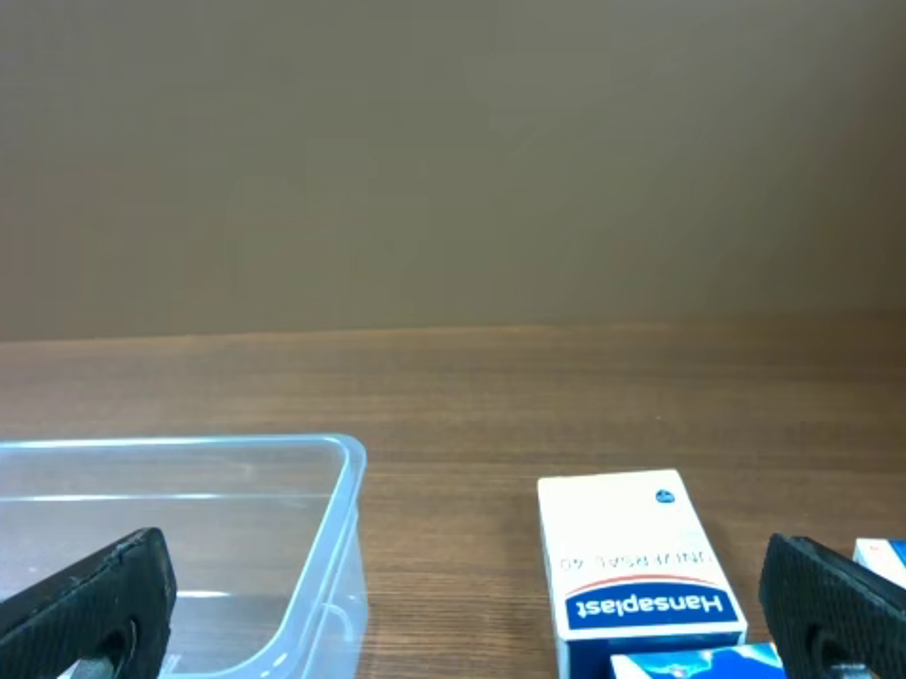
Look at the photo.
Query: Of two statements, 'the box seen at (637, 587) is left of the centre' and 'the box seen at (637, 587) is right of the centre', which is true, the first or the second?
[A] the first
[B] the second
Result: [B] the second
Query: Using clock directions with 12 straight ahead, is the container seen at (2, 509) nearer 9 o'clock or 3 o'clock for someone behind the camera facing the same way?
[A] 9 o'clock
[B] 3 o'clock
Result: [A] 9 o'clock
